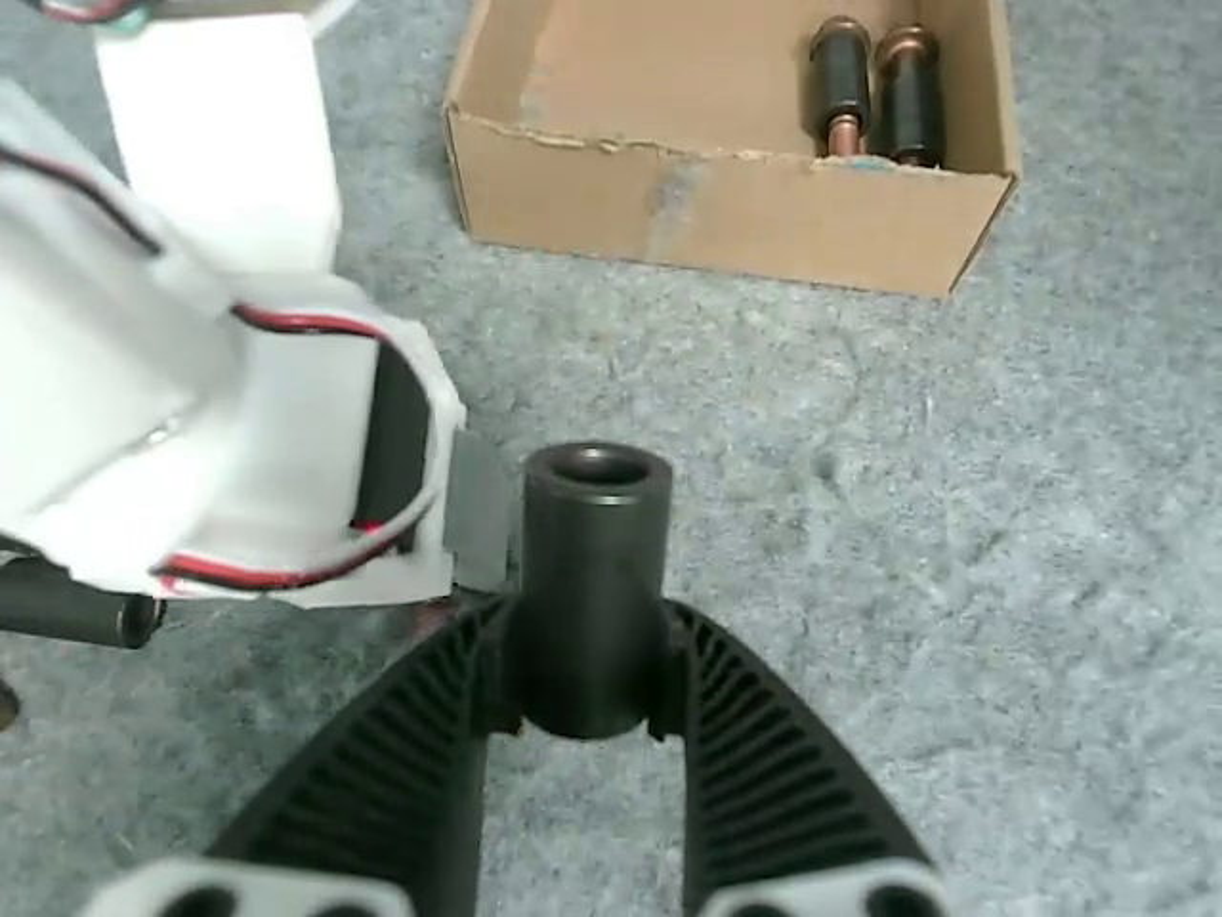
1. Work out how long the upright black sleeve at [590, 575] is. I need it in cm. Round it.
4 cm
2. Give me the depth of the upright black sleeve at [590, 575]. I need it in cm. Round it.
10 cm
